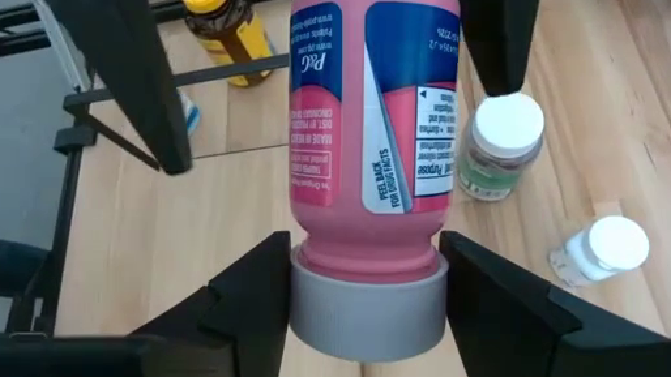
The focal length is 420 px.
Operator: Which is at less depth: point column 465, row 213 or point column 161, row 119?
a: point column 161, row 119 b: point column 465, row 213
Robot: a: point column 161, row 119
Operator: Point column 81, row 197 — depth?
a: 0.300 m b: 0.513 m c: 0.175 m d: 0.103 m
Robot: b: 0.513 m
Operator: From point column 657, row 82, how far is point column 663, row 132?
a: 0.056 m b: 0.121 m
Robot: a: 0.056 m
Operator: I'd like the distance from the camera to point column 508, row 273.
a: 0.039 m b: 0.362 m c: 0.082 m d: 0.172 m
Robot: c: 0.082 m
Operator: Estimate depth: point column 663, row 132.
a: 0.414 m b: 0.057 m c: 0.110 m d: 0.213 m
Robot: a: 0.414 m
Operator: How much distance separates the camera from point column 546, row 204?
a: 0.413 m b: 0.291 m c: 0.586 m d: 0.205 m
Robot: a: 0.413 m
